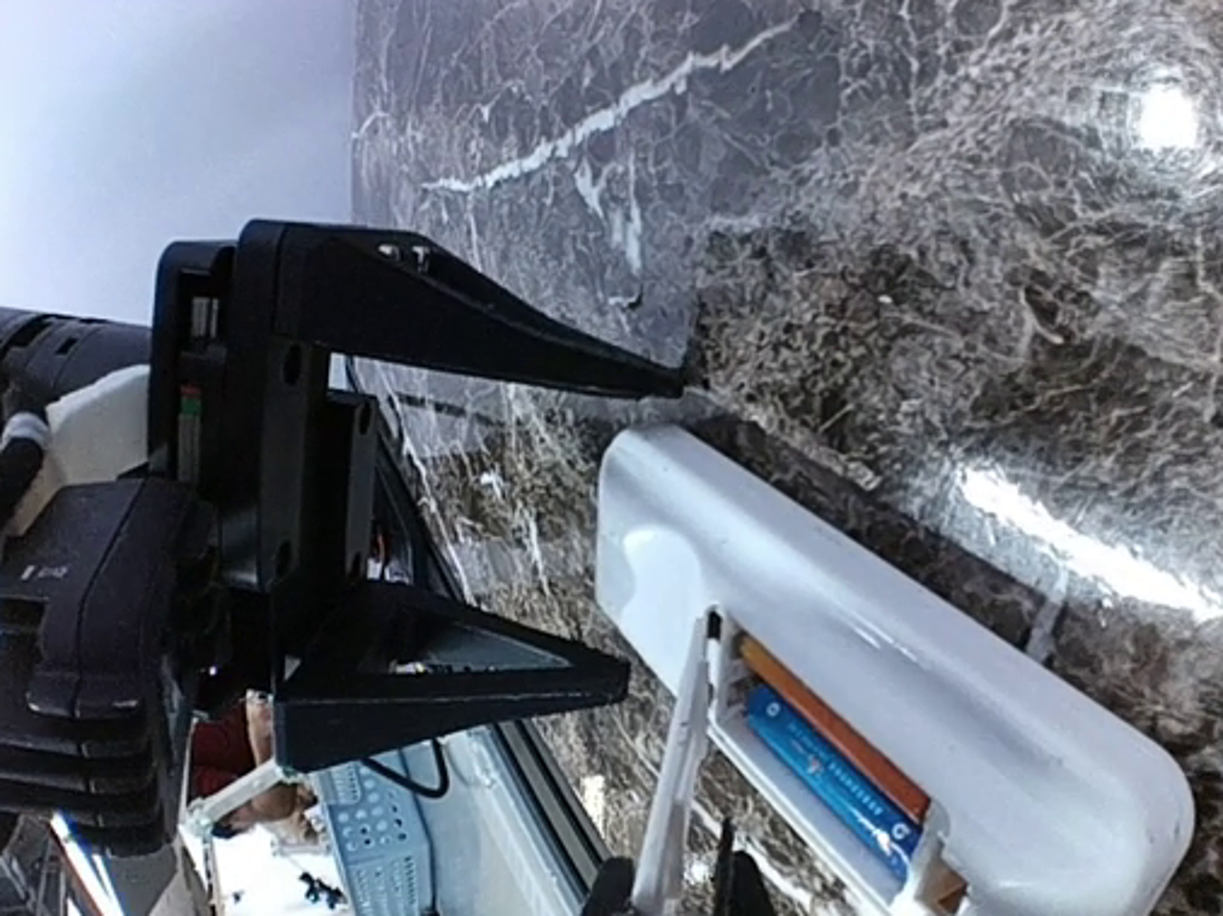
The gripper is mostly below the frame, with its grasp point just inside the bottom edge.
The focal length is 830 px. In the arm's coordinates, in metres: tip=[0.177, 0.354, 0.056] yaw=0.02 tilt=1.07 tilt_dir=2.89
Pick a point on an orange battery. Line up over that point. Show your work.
Orange battery: pixel (893, 781)
Spot straight below the gripper: (850, 817)
Gap right in the picture: about 0.007 m
Gap up in the picture: about 0.011 m
Picture right, in the arm's axes = (cos(yaw), sin(yaw)) = (cos(0.02), sin(0.02)) = (1.000, 0.020)
Picture up, in the arm's axes = (-sin(yaw), cos(yaw)) = (-0.020, 1.000)
Move = gap right * picture right + gap up * picture up = 0.007 * (1.000, 0.020) + 0.011 * (-0.020, 1.000) = (0.007, 0.011) m
New position = tip + move = (0.177, 0.354) + (0.007, 0.011) = (0.184, 0.365) m
Distance to move = sqrt(0.007^2 + 0.011^2) = 0.013 m
Lined up to begin with (within 0.02 m)? 0.013 < 0.02, so yes
